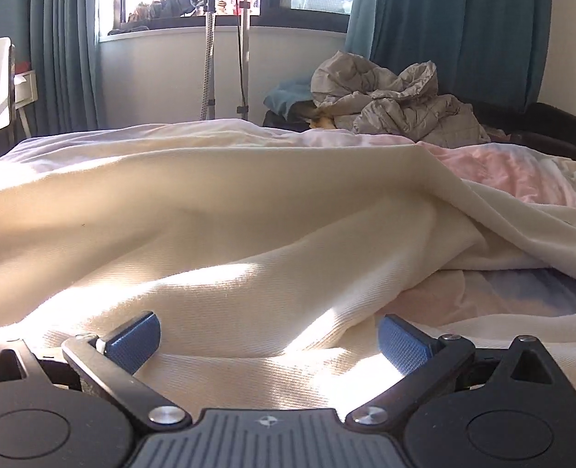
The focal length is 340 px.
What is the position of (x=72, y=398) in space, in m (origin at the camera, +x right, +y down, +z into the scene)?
(-0.045, 0.035, 0.057)

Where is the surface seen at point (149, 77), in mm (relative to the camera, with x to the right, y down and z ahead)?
(-656, -755, 1435)

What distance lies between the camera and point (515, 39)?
1387mm

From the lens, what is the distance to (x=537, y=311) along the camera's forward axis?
0.848 ft

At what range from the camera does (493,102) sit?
159.9cm

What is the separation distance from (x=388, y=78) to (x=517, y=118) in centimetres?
99.9

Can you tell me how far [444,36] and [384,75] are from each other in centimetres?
51.8

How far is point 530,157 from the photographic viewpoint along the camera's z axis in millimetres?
573

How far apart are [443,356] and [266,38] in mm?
1642

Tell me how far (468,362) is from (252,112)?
1534mm

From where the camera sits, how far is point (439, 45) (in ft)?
4.601

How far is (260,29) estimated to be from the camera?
55.15 inches

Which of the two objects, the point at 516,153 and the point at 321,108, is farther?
the point at 321,108

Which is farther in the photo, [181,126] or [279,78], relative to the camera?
[279,78]

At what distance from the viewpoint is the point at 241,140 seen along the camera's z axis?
434mm

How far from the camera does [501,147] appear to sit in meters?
0.591
